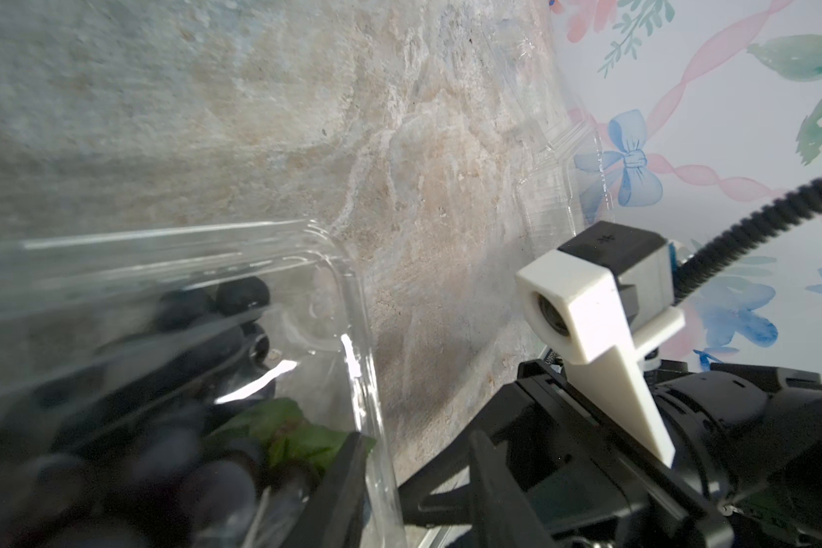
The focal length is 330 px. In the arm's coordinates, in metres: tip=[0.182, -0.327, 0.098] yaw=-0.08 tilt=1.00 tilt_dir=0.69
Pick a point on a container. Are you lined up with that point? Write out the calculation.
Container: at (113, 335)
Where the gripper would land if it went straight down: (279, 396)
Offset right in the image ≈ -0.059 m
Offset up in the image ≈ 0.028 m
Image right, in the arm's axes = (cos(yaw), sin(yaw)) = (cos(-0.08), sin(-0.08)) = (0.997, -0.080)
Image up, in the arm's axes = (-sin(yaw), cos(yaw)) = (0.080, 0.997)
Move = offset right × image right + offset up × image up = -0.059 × (0.997, -0.080) + 0.028 × (0.080, 0.997) = (-0.057, 0.033) m
New position = tip + move = (0.182, -0.327) + (-0.057, 0.033) = (0.125, -0.294) m
Distance to move = √((-0.057)² + 0.033²) = 0.066 m
Lined up (within 0.02 m)? 0.066 ≥ 0.02, so no
